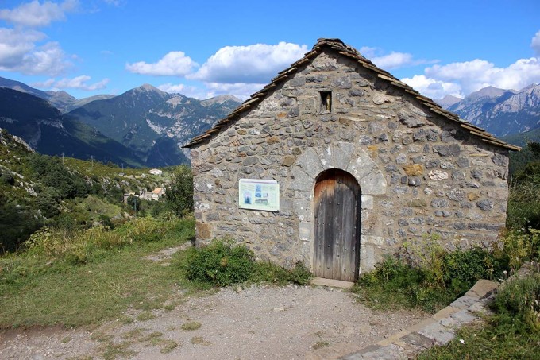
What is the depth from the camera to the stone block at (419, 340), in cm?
376.0
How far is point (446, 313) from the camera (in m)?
4.457
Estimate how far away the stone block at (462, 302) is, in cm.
474.6
